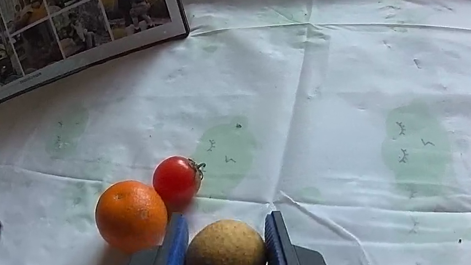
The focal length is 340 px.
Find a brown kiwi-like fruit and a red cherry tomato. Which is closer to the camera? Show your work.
Brown kiwi-like fruit: at (228, 253), depth ≈ 10.7 cm
Red cherry tomato: at (178, 176), depth ≈ 18.7 cm
Depths: 10.7 < 18.7
Closer to the camera: brown kiwi-like fruit
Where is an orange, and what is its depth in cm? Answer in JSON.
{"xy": [129, 213], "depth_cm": 16.5}
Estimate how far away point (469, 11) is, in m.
0.261
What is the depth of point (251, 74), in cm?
26.6
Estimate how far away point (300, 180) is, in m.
0.187
